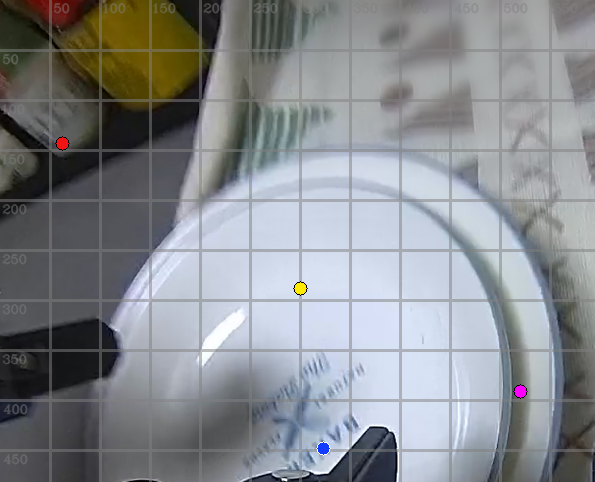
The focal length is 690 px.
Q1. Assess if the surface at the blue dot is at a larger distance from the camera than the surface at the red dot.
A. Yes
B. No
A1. B.

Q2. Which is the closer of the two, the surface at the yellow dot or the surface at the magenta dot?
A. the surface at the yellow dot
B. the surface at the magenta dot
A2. B.

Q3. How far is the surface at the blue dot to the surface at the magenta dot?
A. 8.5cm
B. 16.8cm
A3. A.

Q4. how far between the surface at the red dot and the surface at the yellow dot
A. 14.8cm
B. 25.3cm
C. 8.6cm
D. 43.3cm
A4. B.

